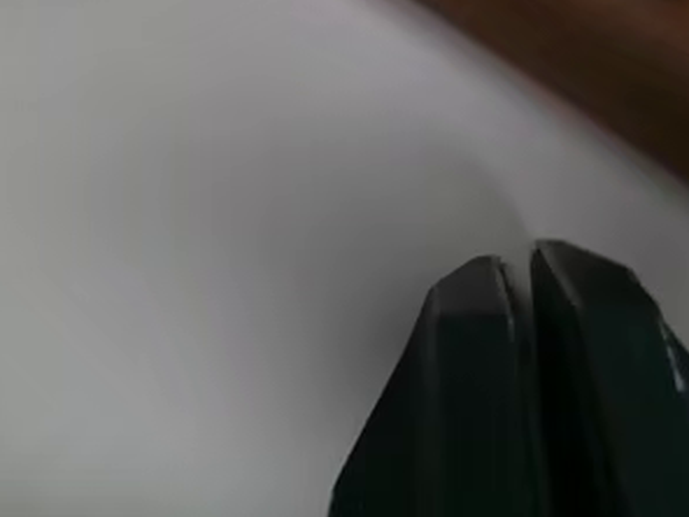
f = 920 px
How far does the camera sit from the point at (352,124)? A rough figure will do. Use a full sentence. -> The distance from the camera to the point at (352,124) is 12 cm.
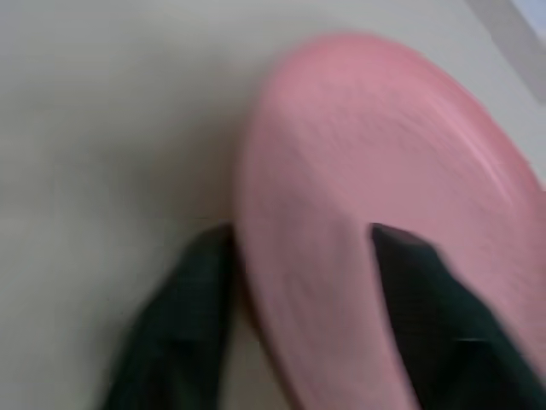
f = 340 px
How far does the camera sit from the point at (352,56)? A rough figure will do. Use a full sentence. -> The distance from the camera to the point at (352,56) is 17 cm.
